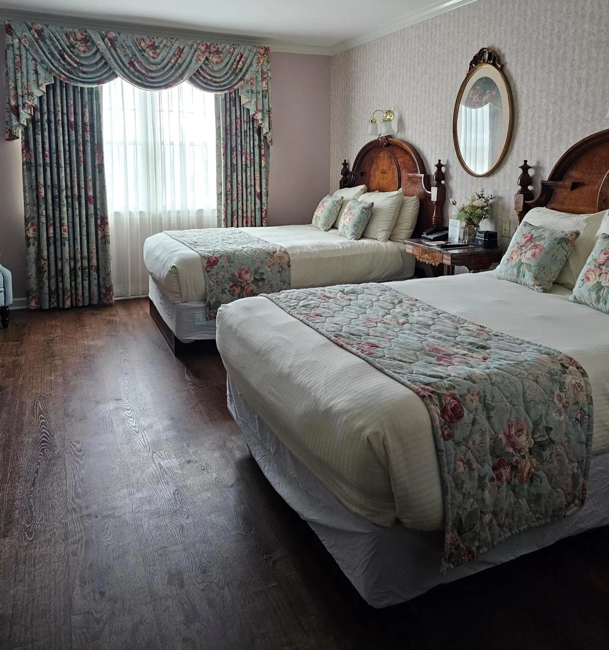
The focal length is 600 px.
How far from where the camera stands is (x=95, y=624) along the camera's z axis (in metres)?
1.79

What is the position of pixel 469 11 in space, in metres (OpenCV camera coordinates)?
(1.17, -2.22, 4.24)

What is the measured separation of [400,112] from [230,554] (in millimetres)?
4176

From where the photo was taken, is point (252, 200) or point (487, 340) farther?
point (252, 200)

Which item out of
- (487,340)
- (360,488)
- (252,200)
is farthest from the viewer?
(252,200)

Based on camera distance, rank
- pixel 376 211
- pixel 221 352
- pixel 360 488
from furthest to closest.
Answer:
1. pixel 376 211
2. pixel 221 352
3. pixel 360 488

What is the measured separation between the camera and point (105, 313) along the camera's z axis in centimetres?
535

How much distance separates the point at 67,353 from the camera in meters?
4.27

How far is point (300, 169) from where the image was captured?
20.7 feet

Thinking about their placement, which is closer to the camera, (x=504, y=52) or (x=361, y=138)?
(x=504, y=52)

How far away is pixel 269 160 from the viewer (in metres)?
6.13

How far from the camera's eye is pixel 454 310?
273 centimetres

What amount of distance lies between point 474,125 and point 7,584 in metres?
3.93

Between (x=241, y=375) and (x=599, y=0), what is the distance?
2836mm

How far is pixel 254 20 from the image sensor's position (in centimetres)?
501

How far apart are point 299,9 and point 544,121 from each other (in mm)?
2145

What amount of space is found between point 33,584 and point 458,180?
12.6 feet

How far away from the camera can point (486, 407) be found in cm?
180

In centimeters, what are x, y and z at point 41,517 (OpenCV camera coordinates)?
(-102, 75, 232)

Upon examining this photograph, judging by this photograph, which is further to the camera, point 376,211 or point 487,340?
point 376,211

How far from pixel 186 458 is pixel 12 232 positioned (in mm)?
3531

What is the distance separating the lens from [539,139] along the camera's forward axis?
3762mm

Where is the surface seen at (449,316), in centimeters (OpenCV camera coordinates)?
(63, -4, 261)
